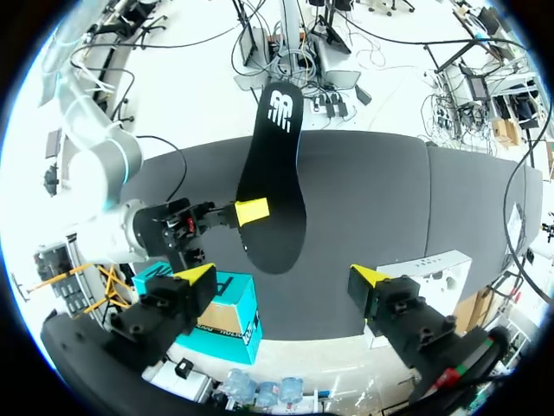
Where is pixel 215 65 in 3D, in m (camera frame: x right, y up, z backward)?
(-0.575, 1.227, -1.199)

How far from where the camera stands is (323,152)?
465 millimetres

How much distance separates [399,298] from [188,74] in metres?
1.962

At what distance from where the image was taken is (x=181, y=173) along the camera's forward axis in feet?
1.717

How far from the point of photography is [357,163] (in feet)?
1.498

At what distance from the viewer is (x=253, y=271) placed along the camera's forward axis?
52.8 cm

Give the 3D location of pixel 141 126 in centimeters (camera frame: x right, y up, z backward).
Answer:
(-145.6, 81.3, -136.4)

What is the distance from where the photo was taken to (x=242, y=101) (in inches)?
44.11

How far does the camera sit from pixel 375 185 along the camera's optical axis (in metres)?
0.457

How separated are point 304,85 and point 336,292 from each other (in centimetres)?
116.2

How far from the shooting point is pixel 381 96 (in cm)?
107.7

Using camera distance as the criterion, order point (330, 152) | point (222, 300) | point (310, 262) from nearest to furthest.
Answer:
point (222, 300) < point (330, 152) < point (310, 262)

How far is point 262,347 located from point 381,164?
75.3 centimetres

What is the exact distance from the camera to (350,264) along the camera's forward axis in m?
0.490

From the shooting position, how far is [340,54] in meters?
0.782

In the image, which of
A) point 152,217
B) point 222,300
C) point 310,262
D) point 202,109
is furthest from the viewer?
point 202,109

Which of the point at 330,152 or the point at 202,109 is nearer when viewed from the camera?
the point at 330,152

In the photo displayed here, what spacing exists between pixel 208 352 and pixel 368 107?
167.3cm

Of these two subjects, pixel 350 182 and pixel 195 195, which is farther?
pixel 195 195

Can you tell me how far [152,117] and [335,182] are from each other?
1846mm

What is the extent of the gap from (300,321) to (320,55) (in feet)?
4.469

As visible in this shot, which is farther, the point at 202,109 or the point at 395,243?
the point at 202,109

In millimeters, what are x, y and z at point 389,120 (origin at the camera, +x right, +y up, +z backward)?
(824, 627, -1096)
